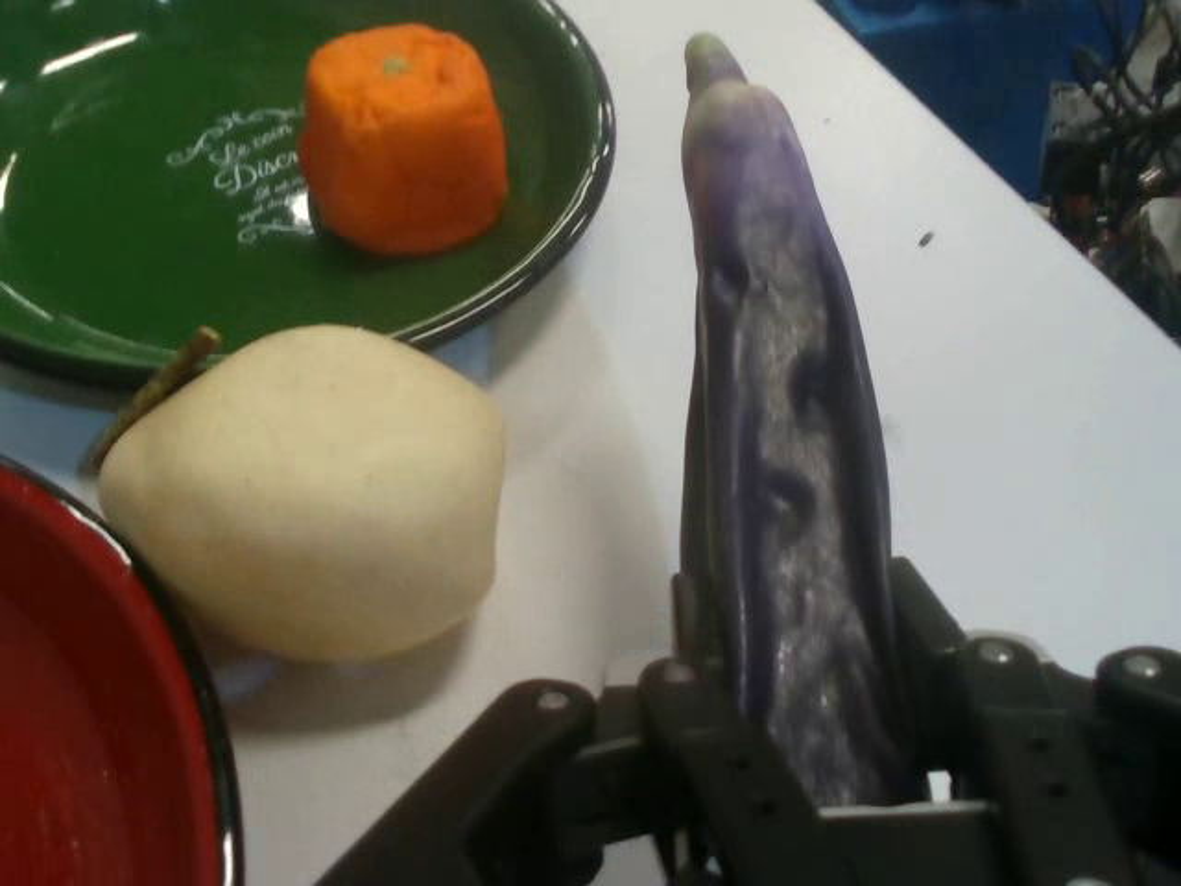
Numbering them 1 and 2 from the left in this photo, which gets number 1, the eggplant at [785, 464] or the fruit at [305, 488]?
a) the fruit b) the eggplant

a

Suppose the fruit at [305, 488] gets towed away from the eggplant at [785, 464]. Which side of the fruit at [305, 488] is at the front, left or right?
a) left b) right

a

